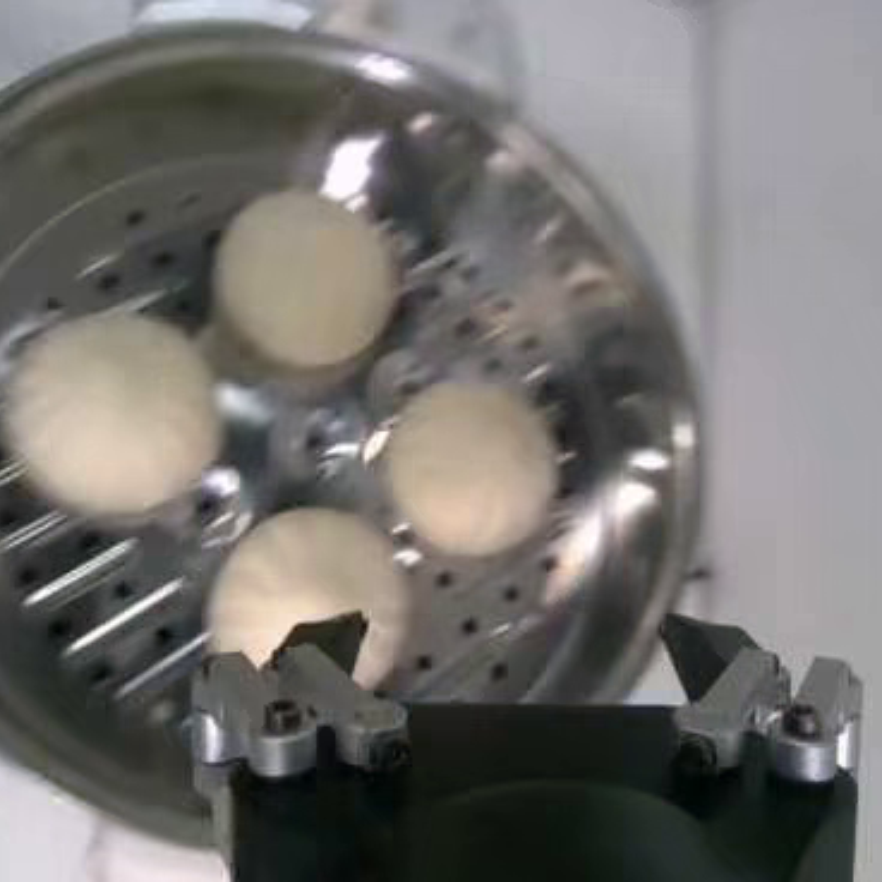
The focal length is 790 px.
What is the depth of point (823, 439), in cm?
58.3
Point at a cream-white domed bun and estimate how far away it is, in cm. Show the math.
Pixel: (111, 418)
Edges: (112, 315), (112, 516)
Size in the image = 516 - 315 = 201 px
True size ≈ 7.3 cm
Depth = focal length * true size / size in the image = 790 * 7.3 / 201 = 28.7 cm
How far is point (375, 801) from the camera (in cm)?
13.8
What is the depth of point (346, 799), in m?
0.138
